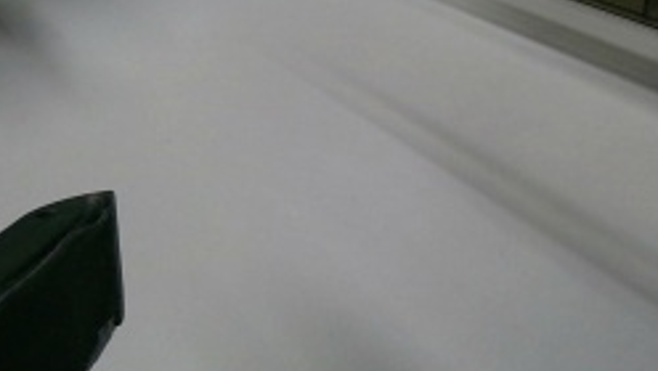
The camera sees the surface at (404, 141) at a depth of 21.3 cm.
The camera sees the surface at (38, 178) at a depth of 25.5 cm.
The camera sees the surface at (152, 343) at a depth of 19.0 cm.
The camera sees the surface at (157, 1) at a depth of 32.4 cm.
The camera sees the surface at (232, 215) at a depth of 21.3 cm.
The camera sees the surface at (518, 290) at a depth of 16.7 cm.
